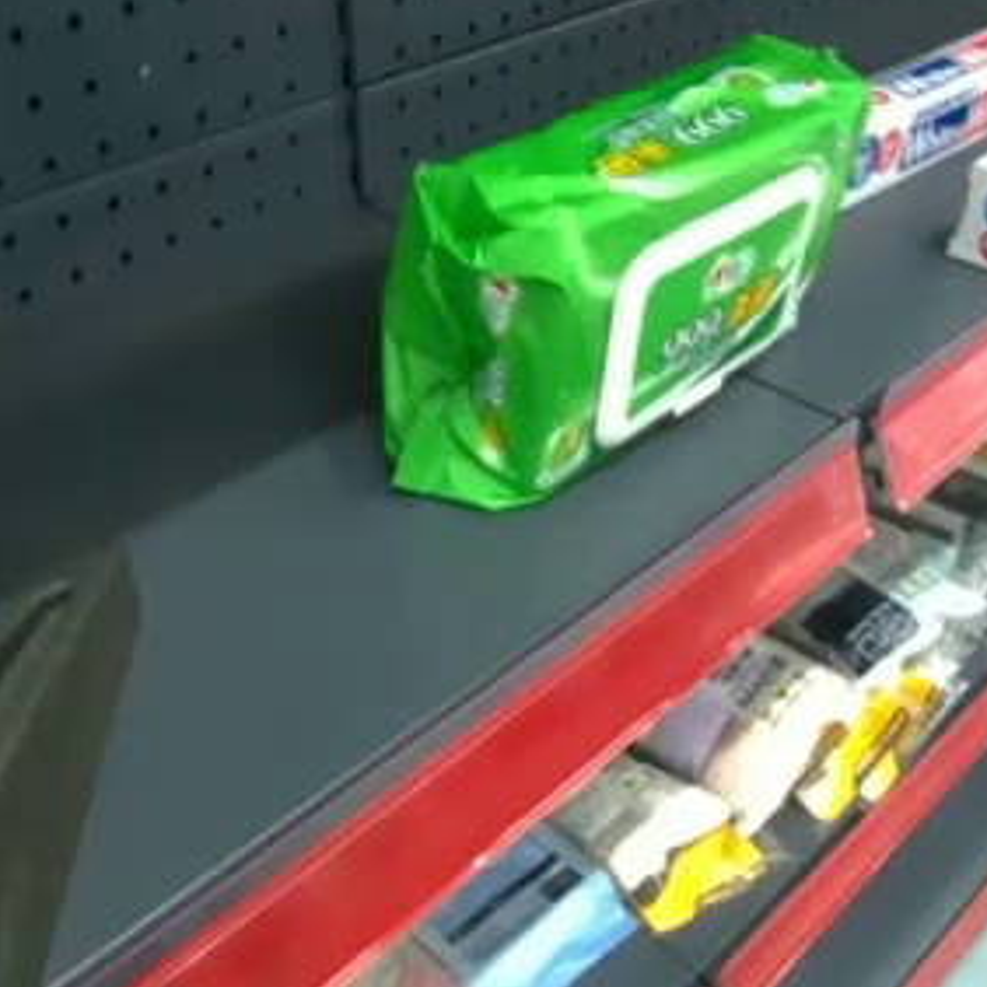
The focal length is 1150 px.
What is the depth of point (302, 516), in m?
0.408
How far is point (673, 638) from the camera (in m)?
0.381
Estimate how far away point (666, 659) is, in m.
0.379
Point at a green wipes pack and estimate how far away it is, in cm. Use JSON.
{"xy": [610, 243], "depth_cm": 34.6}
